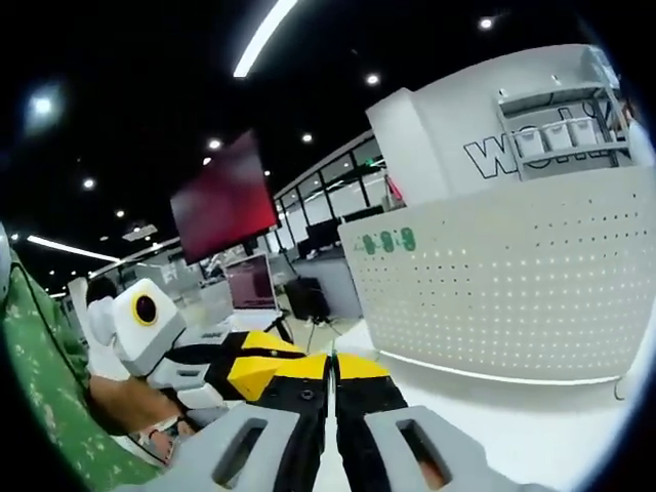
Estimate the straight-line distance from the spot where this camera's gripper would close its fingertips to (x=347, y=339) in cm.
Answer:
60.6

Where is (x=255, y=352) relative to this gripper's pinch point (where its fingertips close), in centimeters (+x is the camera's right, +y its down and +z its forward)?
(-6.4, 1.3, 0.5)

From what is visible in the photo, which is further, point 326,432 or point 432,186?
point 432,186

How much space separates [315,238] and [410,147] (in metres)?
1.802

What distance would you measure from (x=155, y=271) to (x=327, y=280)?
15.644 ft

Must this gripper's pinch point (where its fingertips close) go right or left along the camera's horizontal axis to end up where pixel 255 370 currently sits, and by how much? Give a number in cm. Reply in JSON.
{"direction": "left", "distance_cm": 5.7}

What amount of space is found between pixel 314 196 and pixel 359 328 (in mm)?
4621

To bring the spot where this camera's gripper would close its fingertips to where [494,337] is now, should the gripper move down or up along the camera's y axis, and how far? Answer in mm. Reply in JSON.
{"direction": "down", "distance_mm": 97}

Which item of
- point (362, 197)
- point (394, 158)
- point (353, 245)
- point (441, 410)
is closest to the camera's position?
point (441, 410)

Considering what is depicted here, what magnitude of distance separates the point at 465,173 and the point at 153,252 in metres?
6.644

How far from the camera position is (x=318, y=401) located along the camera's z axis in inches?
2.45

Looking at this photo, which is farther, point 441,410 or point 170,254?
point 170,254

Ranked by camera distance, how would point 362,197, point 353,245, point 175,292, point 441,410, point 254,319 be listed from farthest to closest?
point 175,292 → point 362,197 → point 254,319 → point 353,245 → point 441,410

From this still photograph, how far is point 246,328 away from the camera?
0.748m

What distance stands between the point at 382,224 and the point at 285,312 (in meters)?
3.260

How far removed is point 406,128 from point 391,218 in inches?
99.43

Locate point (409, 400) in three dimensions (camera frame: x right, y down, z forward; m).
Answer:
(0.162, 0.306, 0.354)

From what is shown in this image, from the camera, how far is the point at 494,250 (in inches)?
10.26

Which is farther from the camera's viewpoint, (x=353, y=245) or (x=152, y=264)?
(x=152, y=264)

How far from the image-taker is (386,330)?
508mm

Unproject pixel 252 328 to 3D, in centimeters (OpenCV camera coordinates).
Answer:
(-29.4, 27.9, 73.5)

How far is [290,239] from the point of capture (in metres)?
5.558

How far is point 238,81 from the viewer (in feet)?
5.633

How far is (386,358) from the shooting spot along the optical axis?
52.2 centimetres

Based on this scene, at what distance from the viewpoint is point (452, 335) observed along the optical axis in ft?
1.186

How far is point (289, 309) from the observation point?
345.7cm

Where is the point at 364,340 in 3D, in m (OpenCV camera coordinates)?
(0.104, 0.279, 0.647)
